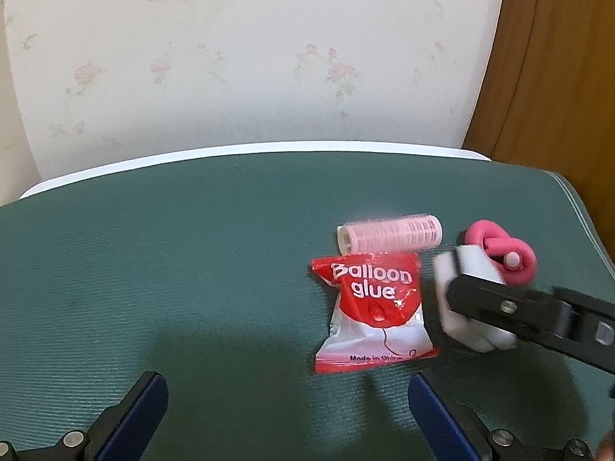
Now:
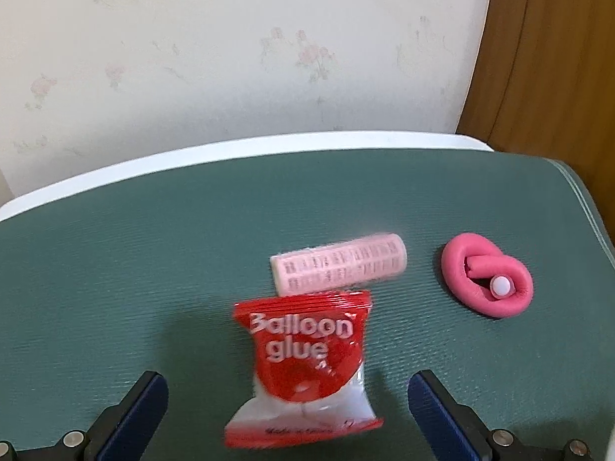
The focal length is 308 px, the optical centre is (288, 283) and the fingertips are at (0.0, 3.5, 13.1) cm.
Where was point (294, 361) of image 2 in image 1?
[371, 298]
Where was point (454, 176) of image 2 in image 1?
[469, 179]
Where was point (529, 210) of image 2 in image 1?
[530, 209]
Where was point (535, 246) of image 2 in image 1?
[536, 237]
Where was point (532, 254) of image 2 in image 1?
[534, 242]
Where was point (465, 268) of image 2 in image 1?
[483, 246]
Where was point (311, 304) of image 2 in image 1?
[378, 258]
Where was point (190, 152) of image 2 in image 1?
[225, 148]
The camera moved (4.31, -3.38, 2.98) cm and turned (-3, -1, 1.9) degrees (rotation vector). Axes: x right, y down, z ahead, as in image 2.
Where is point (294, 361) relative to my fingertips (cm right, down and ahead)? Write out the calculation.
Match in image 1: (371, 298)
Lens distortion: small
Corrected for the turn = (371, 298) rotated by (3, 1, -1.9) degrees = (377, 279)
Disparity in x = 377 - 294 = 83 px
Pixels from centre = 377 - 288 = 89 px
Depth = (focal length * move right - pixels from centre * move ahead) / disparity = (308 * 4.31 - 89 * 2.98) / 83 = (1327.48 - 265.22) / 83 = 1062.26 / 83 = 12.8 cm
Right of the camera = (x - centre x) * depth / focal length = (294 - 288) * 12.8 / 308 = 0.2 cm
Down from the camera = (y - centre y) * depth / focal length = (361 - 283) * 12.8 / 308 = 3.2 cm
Offset = (right, down, depth) - fingertips = (0.2, 3.2, 12.8) - (0.0, 3.5, 13.1) = (0.2, -0.3, -0.3) cm
Between the fingers? yes
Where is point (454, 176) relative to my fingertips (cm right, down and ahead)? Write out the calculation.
Match in image 1: (469, 179)
Lens distortion: too large to triangulate
Estimated depth ≈ 21.8 cm
Right of the camera ≈ 13.9 cm
Down from the camera ≈ -8.9 cm
Offset = (right, down, depth) - fingertips = (13.9, -8.9, 21.8) - (0.0, 3.5, 13.1) = (13.9, -12.4, 8.7) cm
Between the fingers? no
